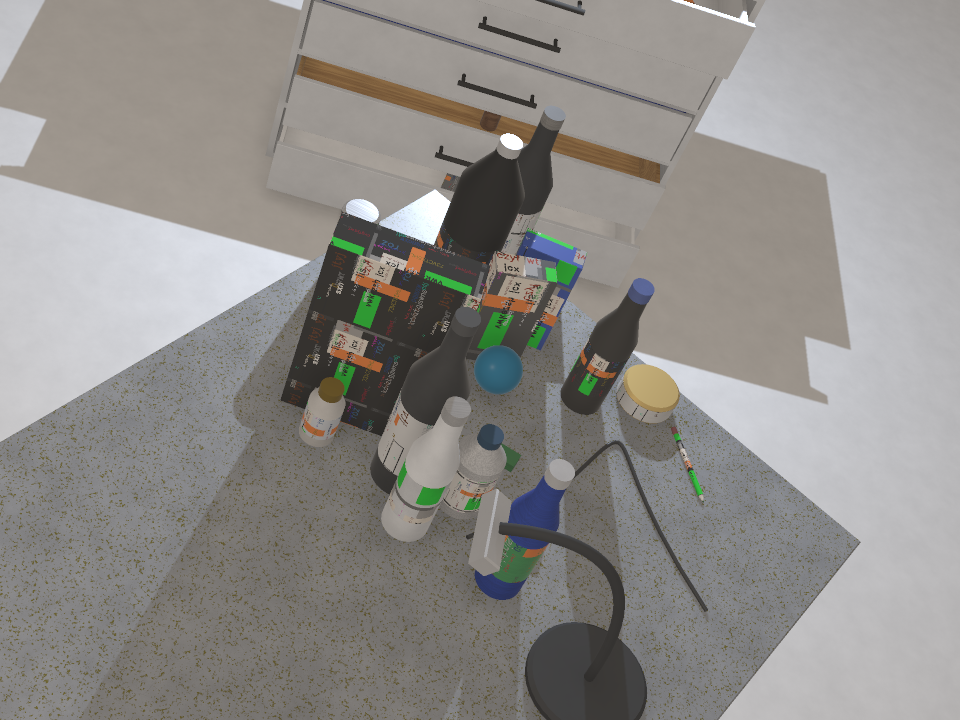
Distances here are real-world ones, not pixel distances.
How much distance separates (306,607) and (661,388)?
0.622 meters

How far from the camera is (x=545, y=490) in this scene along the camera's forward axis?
1.502 m

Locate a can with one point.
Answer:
[648,393]

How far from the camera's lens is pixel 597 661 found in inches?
60.99

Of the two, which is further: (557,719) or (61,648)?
(557,719)

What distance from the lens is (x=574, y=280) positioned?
71.79 inches

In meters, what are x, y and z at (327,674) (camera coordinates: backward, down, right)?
(-1.507, 0.349, -0.169)

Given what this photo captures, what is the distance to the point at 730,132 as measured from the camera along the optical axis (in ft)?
11.672

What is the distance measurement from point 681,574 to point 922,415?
1.521 m

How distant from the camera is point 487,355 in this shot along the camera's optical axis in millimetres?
1812

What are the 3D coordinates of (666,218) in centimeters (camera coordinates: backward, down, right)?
(-324.5, -33.8, 44.5)

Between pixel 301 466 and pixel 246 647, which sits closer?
pixel 246 647

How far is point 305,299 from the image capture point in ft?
6.094

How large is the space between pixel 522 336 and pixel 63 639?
2.368ft

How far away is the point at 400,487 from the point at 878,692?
1.334 meters

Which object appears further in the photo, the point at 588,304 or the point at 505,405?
the point at 588,304

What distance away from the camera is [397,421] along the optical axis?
5.280ft

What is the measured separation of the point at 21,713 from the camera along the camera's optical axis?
4.518ft
